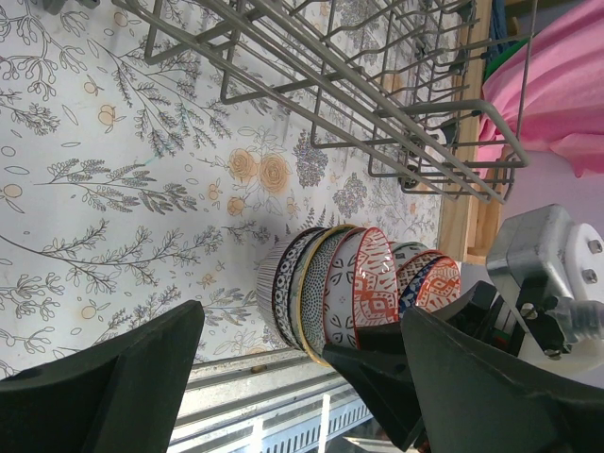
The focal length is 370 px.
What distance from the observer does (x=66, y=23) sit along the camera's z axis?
22.7cm

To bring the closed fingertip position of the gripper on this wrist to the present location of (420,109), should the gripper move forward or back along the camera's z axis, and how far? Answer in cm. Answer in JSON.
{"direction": "forward", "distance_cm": 7.6}

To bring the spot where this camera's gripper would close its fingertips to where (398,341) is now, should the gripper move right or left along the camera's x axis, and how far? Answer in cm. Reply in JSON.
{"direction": "right", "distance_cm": 6.5}

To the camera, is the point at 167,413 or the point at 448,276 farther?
the point at 448,276

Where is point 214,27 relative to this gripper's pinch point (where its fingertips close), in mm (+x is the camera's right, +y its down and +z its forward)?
(-41, -121, 32)

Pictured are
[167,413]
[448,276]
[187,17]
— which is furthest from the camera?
[448,276]

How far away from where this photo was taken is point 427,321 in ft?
0.374

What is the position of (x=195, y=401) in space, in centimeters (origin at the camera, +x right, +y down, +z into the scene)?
(-9.6, 14.8, 32.0)

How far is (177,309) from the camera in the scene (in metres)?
0.125

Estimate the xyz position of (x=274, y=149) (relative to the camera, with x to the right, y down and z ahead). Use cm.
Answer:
(-3.1, -8.4, 36.8)

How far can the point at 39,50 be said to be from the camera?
0.217 meters

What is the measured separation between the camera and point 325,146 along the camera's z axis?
0.373 meters

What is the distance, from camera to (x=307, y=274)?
0.922 ft

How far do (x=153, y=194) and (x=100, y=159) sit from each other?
0.044 m

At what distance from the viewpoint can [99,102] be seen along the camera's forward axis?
0.800ft

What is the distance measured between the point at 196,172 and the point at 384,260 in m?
0.182

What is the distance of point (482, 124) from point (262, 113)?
1.673ft

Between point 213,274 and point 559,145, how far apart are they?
0.769 meters

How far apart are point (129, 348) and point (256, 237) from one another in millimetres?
269

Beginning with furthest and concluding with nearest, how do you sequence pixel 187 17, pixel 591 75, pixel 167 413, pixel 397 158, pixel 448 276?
1. pixel 591 75
2. pixel 397 158
3. pixel 448 276
4. pixel 187 17
5. pixel 167 413

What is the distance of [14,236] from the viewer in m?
0.215

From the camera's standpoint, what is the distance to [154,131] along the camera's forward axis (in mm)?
274

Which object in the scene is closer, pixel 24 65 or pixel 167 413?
pixel 167 413

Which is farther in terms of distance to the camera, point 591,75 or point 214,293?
point 591,75

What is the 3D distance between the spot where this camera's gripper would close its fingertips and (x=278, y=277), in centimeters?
15.2

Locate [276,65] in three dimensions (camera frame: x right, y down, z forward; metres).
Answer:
(-0.028, -0.166, 0.361)

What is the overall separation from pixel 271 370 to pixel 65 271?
0.228 meters
